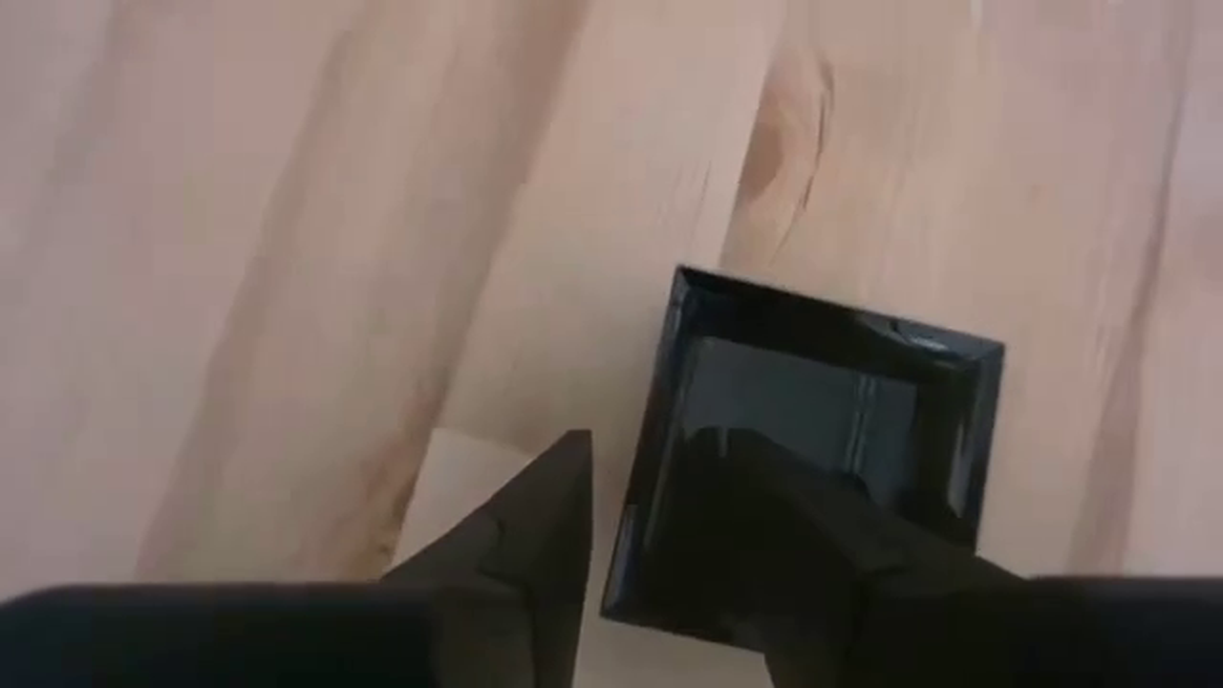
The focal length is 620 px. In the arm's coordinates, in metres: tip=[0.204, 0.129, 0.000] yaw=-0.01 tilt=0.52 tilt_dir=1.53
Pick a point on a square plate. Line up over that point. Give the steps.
Square plate: at (822, 450)
Going straight down, the gripper lands at: (666, 453)
Offset right in the picture ≈ 0.028 m
Offset up in the picture ≈ 0.001 m
Picture right, in the arm's axes = (cos(yaw), sin(yaw)) = (cos(-0.01), sin(-0.01)) = (1.000, -0.010)
Picture up, in the arm's axes = (-sin(yaw), cos(yaw)) = (0.010, 1.000)
Move = offset right · picture right + offset up · picture up = 0.028 · (1.000, -0.010) + 0.001 · (0.010, 1.000) = (0.028, 0.001) m
Goal = tip + move = (0.204, 0.129) + (0.028, 0.001) = (0.232, 0.130) m
Length of the move = √(0.028² + 0.001²) = 0.028 m
Already lined up (within 0.02 m)? 0.028 ≥ 0.02, so no
